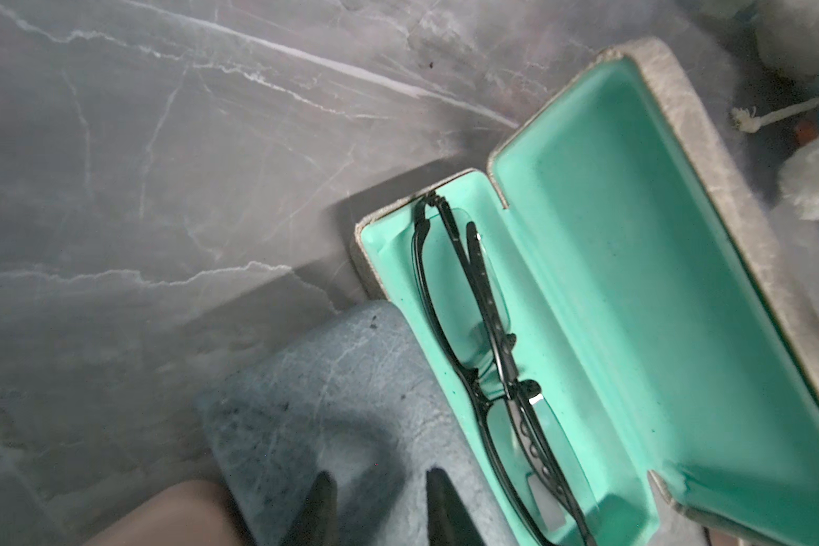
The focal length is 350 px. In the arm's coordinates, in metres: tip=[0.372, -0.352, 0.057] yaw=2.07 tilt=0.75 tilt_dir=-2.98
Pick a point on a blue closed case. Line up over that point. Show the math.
Blue closed case: at (325, 407)
Spot straight below the gripper: (387, 479)
Gap right in the image ≈ -0.018 m
Gap up in the image ≈ 0.019 m
Image right, in the arm's axes = (cos(yaw), sin(yaw)) = (cos(2.07), sin(2.07)) = (-0.479, 0.878)
Image up, in the arm's axes = (-sin(yaw), cos(yaw)) = (-0.878, -0.479)
Move = gap right × image right + gap up × image up = -0.018 × (-0.479, 0.878) + 0.019 × (-0.878, -0.479) = (-0.008, -0.025) m
New position = tip + move = (0.372, -0.352) + (-0.008, -0.025) = (0.364, -0.377) m
Length of the move = √((-0.008)² + (-0.025)²) = 0.026 m
Lined up before the move (within 0.02 m)? 0.026 ≥ 0.02, so no
